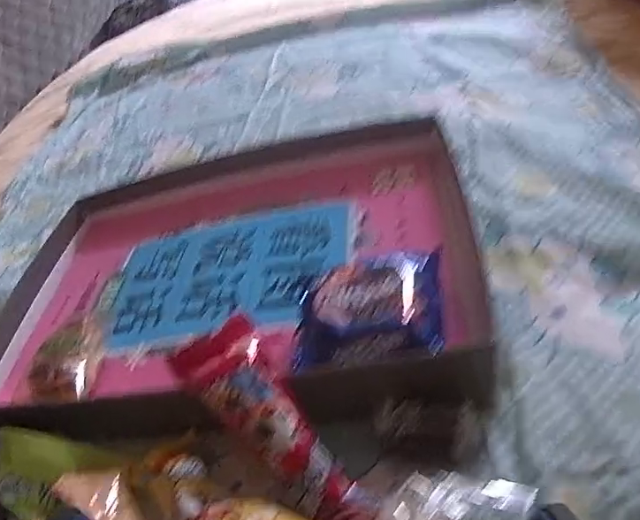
[request] Estimate the distance from the camera to the blue cookie pack seen at (374, 304). (in inches) Use a full sentence.
[reply] From the lens, the blue cookie pack seen at (374, 304) is about 9.5 inches away.
[request] How far does the blue cookie pack seen at (374, 304) sit from pixel (379, 484) (inches)? Use a full sentence.
[reply] The vector from pixel (379, 484) to the blue cookie pack seen at (374, 304) has a length of 3.1 inches.
[request] Which object lies further away from the lens, pixel (64, 148) or pixel (389, 96)? Use a full sentence.
[reply] Of pixel (64, 148) and pixel (389, 96), the more remote from the camera is pixel (64, 148).
[request] Estimate how far from the lens pixel (616, 450) is. (in inches) Use a full sentence.
[reply] Seen from the camera, pixel (616, 450) lies at a depth of 7.1 inches.
[request] What is the distance between the camera and pixel (377, 155) (inches)? Use a full sentence.
[reply] Pixel (377, 155) sits 15.6 inches from the camera.
[request] Pixel (19, 333) is how far from the camera (inches)? Use a full sentence.
[reply] The z-distance from the camera to pixel (19, 333) is 13.3 inches.
[request] hey which is further back, pixel (379, 484) or pixel (192, 295)
Use a full sentence.
[reply] From the camera's viewpoint, the farther of pixel (379, 484) and pixel (192, 295) is pixel (192, 295).
[request] How far do you reckon pixel (192, 295) is from pixel (389, 96) (inches)? Use a full sentence.
[reply] Measured in 3D, the distance from pixel (192, 295) to pixel (389, 96) is 11.1 inches.
